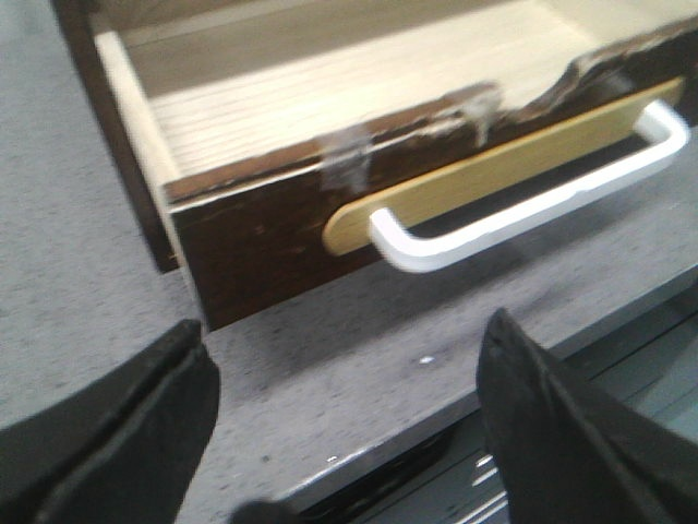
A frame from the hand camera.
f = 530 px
Checking: how far is the white handle located at <525, 210> from my camera right now?
0.23 meters
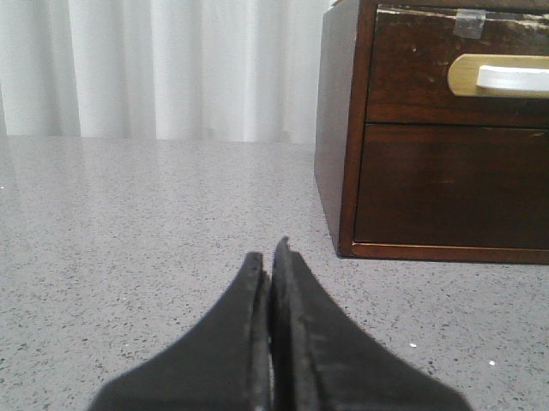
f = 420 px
Checking: how far is the cabinet located at <339, 128> from my camera right now?
0.37 meters
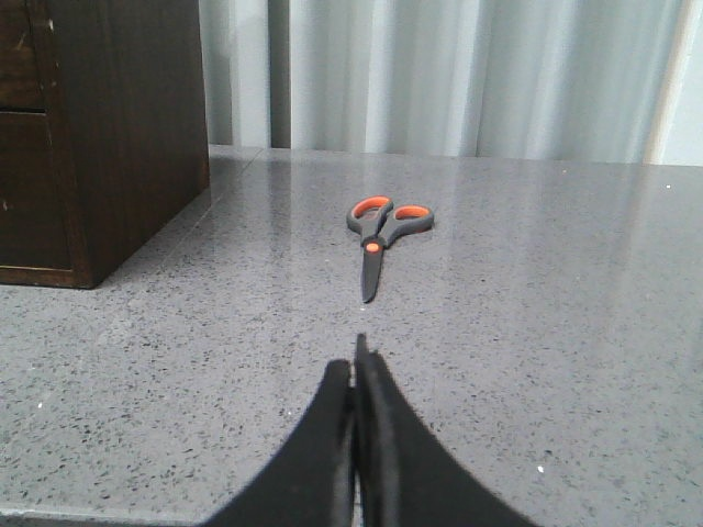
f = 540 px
Checking: how far is the scissors located at <379, 235> from my camera right now?
0.45 meters
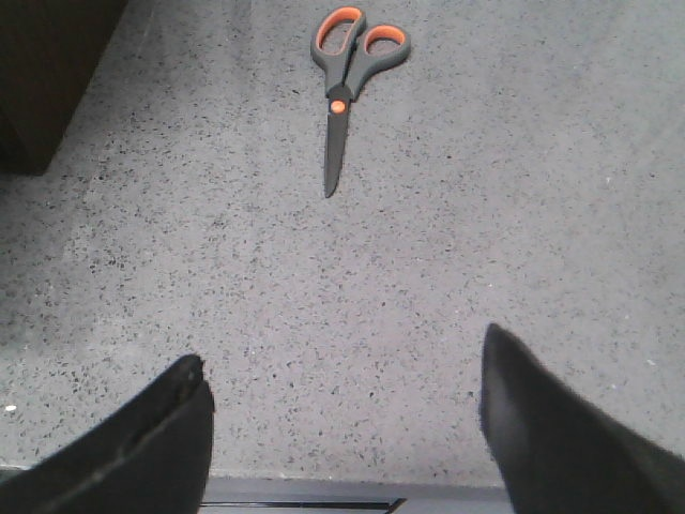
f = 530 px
Checking: how far is the scissors located at <346, 86> from my camera right now?
0.40 meters
